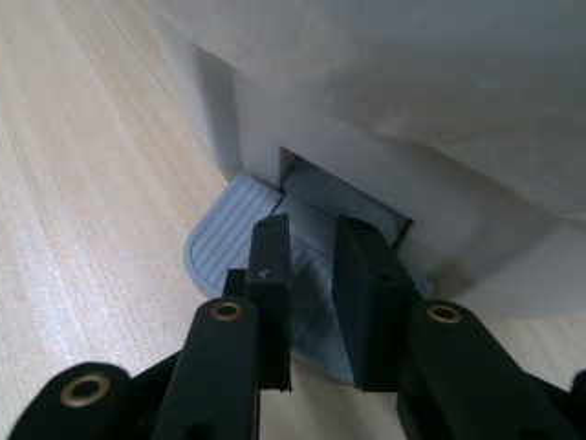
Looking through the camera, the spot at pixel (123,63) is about 6.3 inches away.
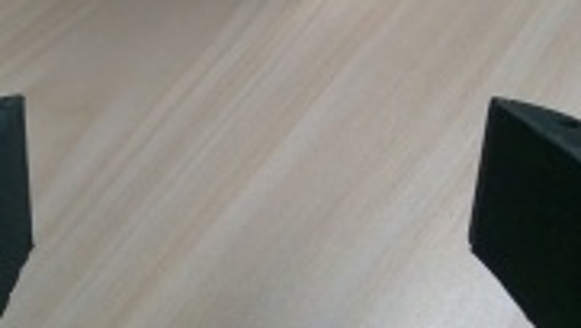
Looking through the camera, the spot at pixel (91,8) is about 8.8 inches away.
